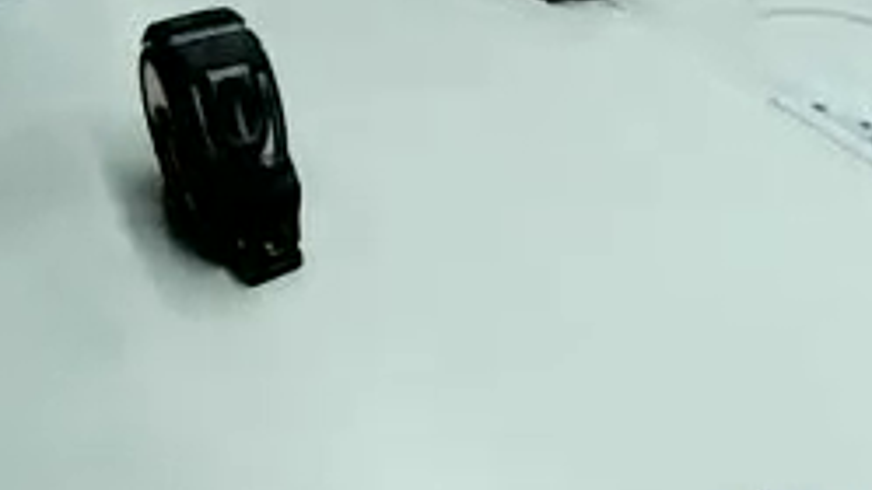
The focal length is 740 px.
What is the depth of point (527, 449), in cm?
21.9
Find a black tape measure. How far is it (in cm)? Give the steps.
Position in the image: (208, 82)
Endpoints: (193, 16), (252, 283)
Size in the image = sqrt((252 - 193)^2 + (283 - 16)^2) = 273 px
True size: about 10.9 cm
Depth = focal length * true size / size in the image = 740 * 10.9 / 273 = 29.5 cm
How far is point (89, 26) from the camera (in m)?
0.52
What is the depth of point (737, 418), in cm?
22.1
